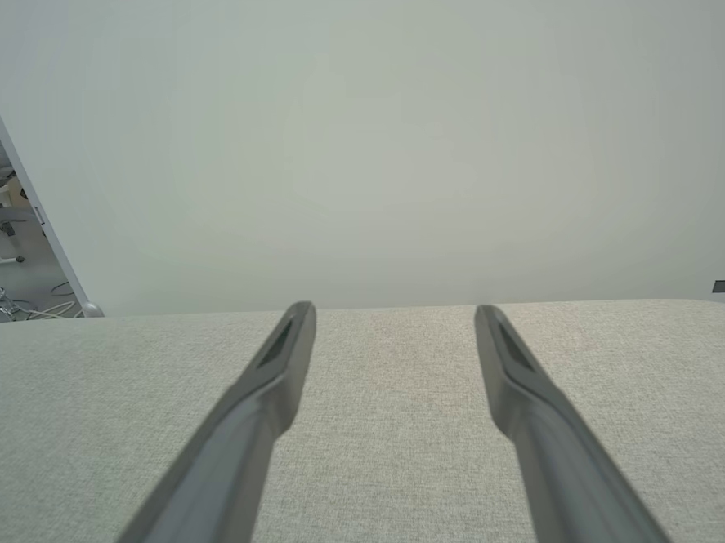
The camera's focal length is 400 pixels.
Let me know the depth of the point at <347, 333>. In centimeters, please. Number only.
41.0
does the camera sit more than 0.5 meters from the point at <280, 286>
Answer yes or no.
Yes
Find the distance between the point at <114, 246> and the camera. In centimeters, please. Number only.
77.8
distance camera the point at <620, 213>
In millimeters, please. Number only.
535
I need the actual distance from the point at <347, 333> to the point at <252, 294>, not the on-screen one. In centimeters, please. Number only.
38.8
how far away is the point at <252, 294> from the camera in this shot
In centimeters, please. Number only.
75.0
